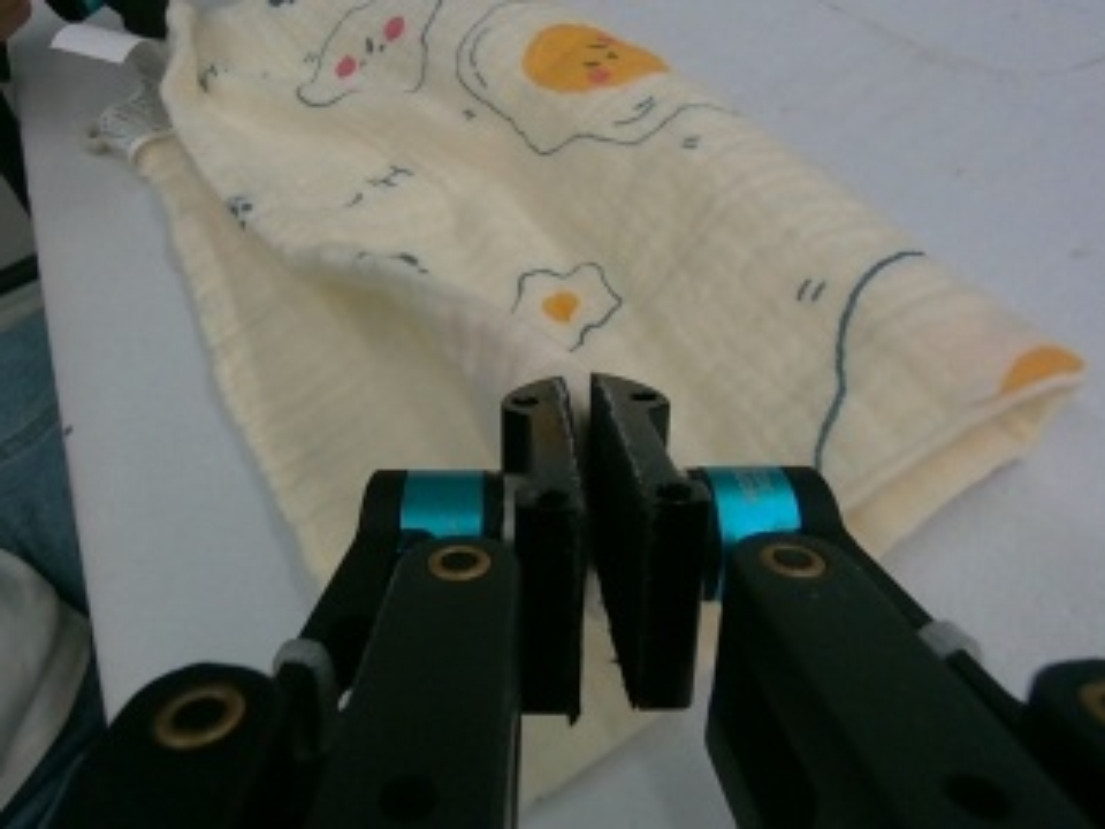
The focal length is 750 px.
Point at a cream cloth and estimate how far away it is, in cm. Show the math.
Location: (481, 215)
Edge pixels: (193, 292), (935, 260)
Size in pixels = sqrt((935 - 193)**2 + (292 - 260)**2) = 743 px
Actual size ~ 19.5 cm
Distance = focal length * actual size / size in pixels = 750 * 19.5 / 743 = 19.7 cm
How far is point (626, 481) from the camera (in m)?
0.085
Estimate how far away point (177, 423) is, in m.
0.198
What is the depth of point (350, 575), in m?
0.077
